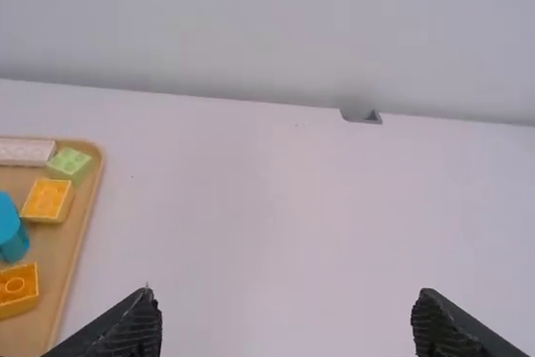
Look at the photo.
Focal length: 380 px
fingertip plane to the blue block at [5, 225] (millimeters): 195
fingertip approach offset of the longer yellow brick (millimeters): 149
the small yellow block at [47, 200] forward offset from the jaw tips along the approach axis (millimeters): 237
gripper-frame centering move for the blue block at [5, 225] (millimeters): left 235, down 106
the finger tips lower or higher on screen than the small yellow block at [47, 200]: lower
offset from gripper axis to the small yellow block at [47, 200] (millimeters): left 222, down 106
